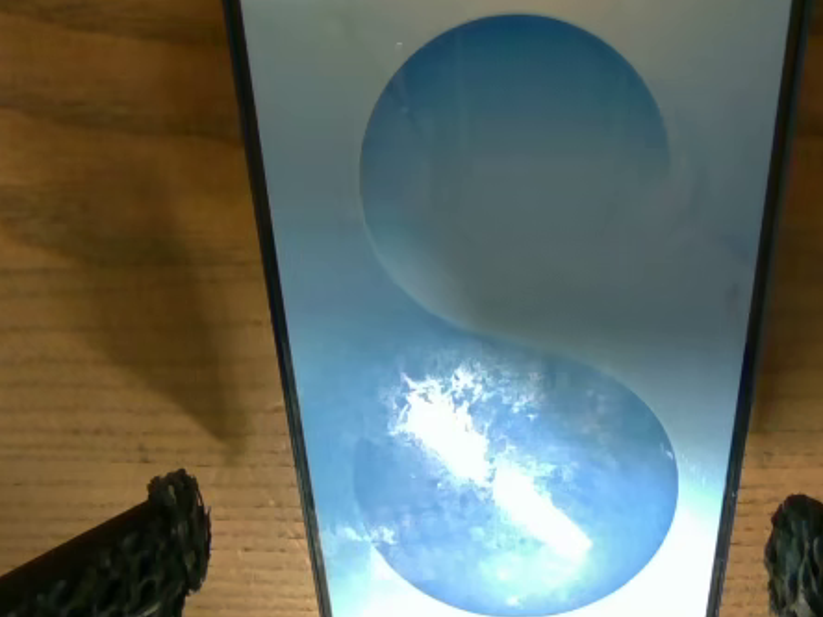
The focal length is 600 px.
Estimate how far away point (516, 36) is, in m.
0.079
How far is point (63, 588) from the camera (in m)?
0.070
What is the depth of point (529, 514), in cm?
10.4
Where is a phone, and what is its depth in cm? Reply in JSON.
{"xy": [516, 141], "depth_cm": 8.4}
